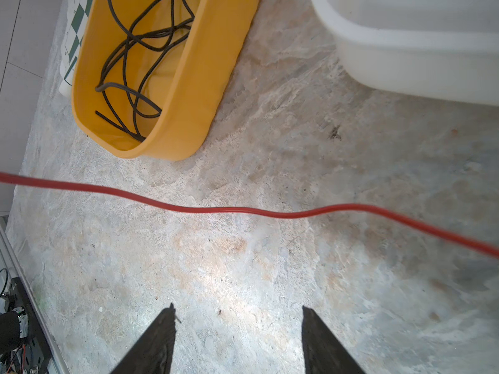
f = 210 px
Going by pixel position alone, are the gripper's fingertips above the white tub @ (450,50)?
no
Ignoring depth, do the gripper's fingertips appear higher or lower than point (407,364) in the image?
higher
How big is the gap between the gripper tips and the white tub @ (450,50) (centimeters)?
13.2 cm
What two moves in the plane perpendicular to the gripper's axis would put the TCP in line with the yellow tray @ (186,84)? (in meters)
left by 0.035 m; up by 0.090 m
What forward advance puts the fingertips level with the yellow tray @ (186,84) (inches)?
4.4 in
